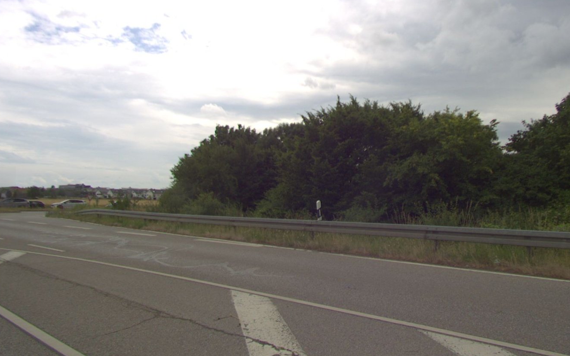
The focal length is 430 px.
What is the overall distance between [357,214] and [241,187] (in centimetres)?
1774

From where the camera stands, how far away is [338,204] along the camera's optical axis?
21.4 m

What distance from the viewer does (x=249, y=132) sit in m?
45.2

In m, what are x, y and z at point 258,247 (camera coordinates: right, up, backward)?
(-0.77, -1.95, -12.46)

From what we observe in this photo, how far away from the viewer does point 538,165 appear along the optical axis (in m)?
17.3

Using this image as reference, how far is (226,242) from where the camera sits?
14000mm

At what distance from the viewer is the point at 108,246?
532 inches

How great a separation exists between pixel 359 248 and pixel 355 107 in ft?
47.3

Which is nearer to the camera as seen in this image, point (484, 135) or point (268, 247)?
point (268, 247)

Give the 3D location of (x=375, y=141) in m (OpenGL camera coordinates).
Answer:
(4.44, 1.76, -20.92)

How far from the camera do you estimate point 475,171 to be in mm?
18359

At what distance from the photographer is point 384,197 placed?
765 inches

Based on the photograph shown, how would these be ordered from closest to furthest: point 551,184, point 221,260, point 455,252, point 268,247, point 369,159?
point 455,252, point 221,260, point 268,247, point 551,184, point 369,159

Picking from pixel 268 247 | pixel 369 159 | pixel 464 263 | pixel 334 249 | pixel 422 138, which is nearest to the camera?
pixel 464 263

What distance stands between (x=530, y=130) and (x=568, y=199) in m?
5.69

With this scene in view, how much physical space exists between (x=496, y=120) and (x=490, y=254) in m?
11.6

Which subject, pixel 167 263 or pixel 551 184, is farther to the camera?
pixel 551 184

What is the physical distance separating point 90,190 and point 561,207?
48157mm

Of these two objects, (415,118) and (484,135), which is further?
(415,118)

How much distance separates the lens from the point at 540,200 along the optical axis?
16.3 metres

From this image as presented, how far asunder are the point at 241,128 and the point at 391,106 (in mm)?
24011

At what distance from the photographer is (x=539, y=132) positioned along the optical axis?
59.4 ft

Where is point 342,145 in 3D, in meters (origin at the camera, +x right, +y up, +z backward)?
(2.71, 1.48, -20.03)
